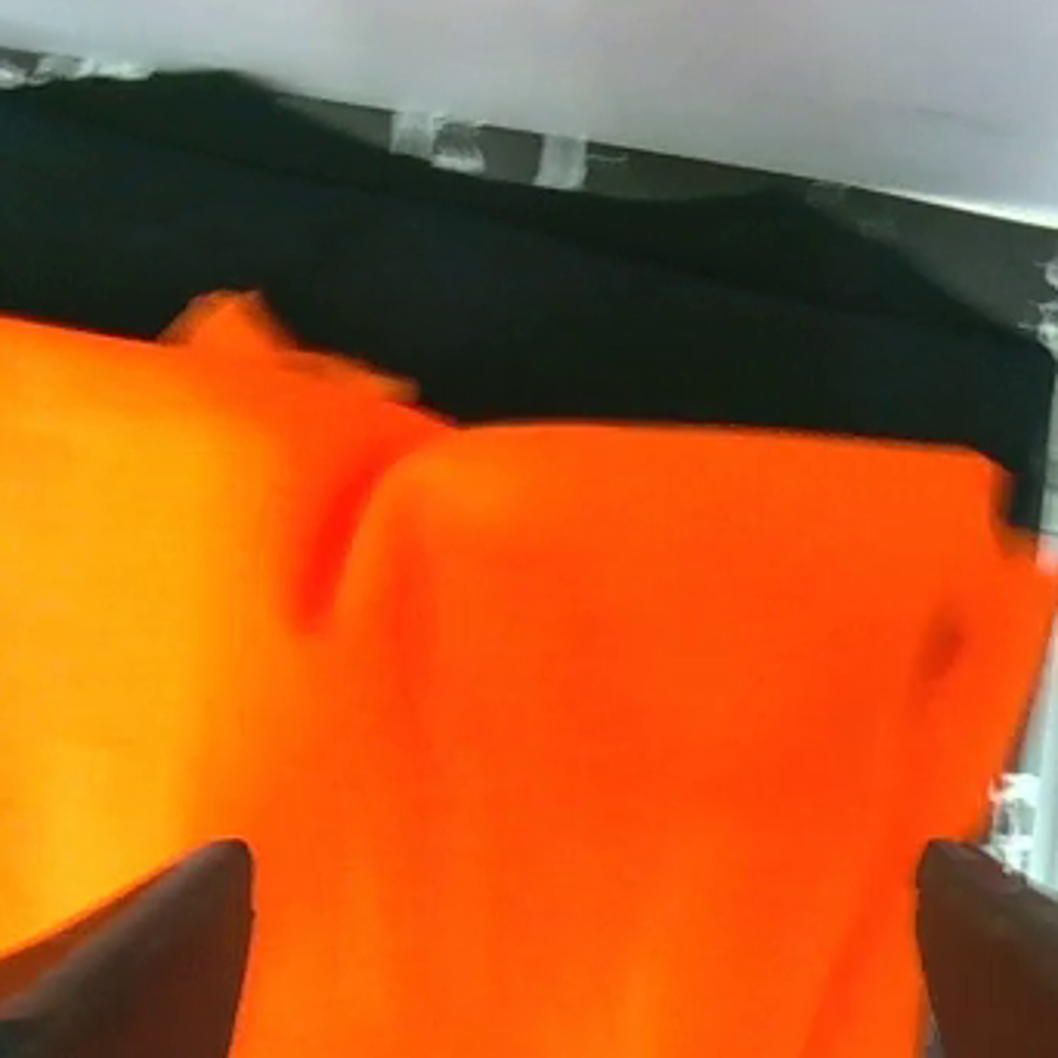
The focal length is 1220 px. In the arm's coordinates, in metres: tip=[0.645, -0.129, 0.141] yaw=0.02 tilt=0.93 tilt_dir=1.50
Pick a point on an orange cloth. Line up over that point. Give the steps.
Orange cloth: at (586, 728)
Spot straight below the gripper: (546, 847)
Error right in the picture ≈ 0.006 m
Error up in the picture ≈ 0.019 m
Picture right, in the arm's axes = (cos(yaw), sin(yaw)) = (cos(0.02), sin(0.02)) = (1.000, 0.020)
Picture up, in the arm's axes = (-sin(yaw), cos(yaw)) = (-0.020, 1.000)
Move = error right × picture right + error up × picture up = 0.006 × (1.000, 0.020) + 0.019 × (-0.020, 1.000) = (0.006, 0.019) m
Target = tip + move = (0.645, -0.129) + (0.006, 0.019) = (0.651, -0.110) m
Distance to move = √(0.006² + 0.019²) = 0.01992 m
Lined up before the move (within 0.02 m)? 0.01992 < 0.02, so yes
